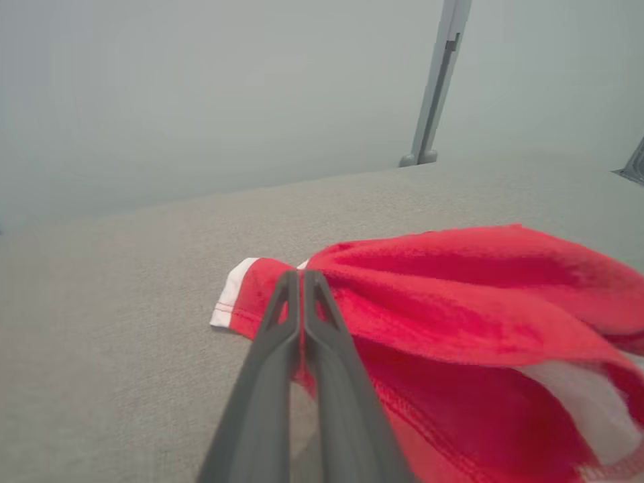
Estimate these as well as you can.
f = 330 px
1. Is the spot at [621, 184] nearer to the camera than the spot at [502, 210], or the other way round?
The spot at [502, 210].
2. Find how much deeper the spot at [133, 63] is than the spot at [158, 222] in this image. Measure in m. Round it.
0.18 meters.
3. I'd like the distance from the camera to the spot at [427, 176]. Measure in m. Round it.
0.49 meters.
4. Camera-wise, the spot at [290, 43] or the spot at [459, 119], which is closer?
The spot at [290, 43].
